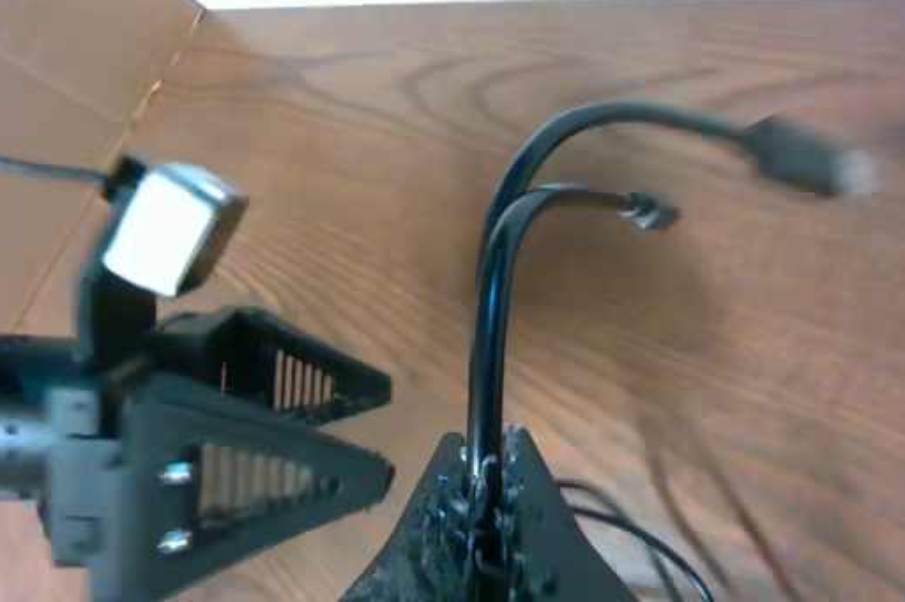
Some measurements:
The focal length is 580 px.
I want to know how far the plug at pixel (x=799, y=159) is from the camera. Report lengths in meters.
The estimated depth of the plug at pixel (x=799, y=159) from the camera is 0.342 m.
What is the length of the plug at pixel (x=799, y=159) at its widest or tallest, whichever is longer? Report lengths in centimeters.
Measured along its longest side, the plug at pixel (x=799, y=159) is about 7.9 cm.
